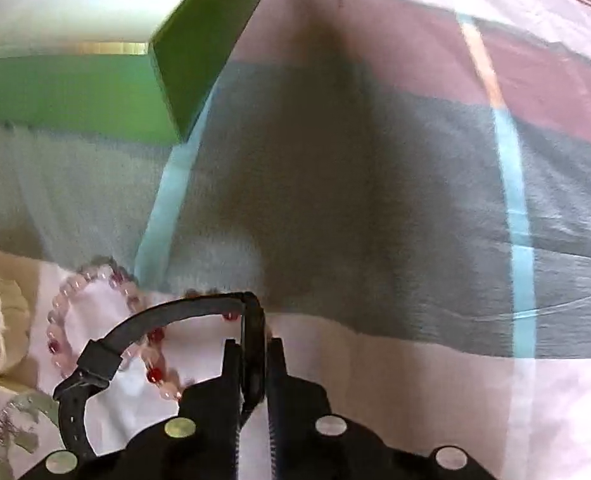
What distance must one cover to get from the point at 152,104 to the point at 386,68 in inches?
6.00

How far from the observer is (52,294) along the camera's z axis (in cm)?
17.0

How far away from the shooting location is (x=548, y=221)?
0.650 ft

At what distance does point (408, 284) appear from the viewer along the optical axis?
18.0 cm

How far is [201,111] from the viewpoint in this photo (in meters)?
0.215

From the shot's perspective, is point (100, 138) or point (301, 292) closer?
point (301, 292)

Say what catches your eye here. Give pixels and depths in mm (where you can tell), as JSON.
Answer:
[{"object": "pink bead bracelet", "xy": [99, 309]}, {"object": "black watch strap", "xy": [109, 357], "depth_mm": 116}]

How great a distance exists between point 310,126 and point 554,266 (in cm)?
16.2

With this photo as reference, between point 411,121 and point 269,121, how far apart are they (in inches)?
3.31

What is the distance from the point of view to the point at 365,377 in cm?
16.3

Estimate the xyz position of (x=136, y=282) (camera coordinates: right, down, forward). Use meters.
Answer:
(-0.076, 0.020, 0.175)

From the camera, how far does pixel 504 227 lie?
19.5cm

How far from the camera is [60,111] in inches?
7.34

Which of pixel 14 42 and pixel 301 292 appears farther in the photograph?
pixel 14 42

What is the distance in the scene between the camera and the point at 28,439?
14.0 centimetres

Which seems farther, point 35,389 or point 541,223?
point 541,223

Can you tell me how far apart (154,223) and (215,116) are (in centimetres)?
7.3

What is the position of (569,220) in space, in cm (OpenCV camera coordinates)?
(17.2, -1.3, 20.0)
